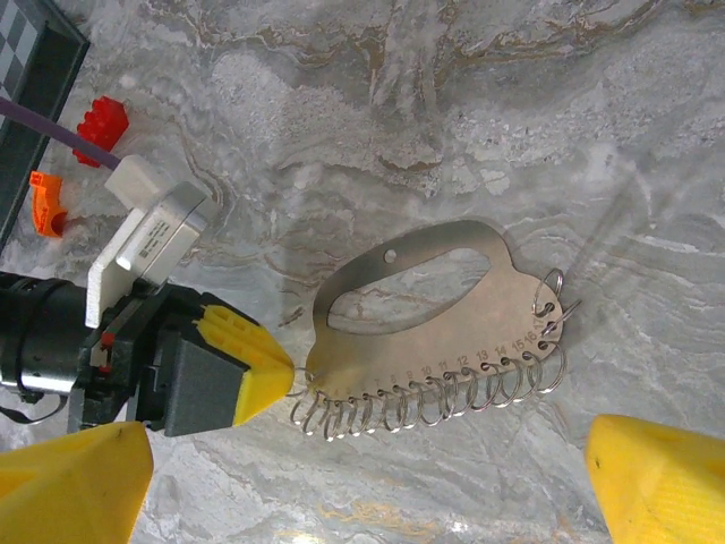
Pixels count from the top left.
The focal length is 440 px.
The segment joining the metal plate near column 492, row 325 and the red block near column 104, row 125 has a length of 0.401 meters.
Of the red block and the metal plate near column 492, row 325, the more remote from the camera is the red block.
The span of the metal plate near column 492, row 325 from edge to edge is 0.078 meters.
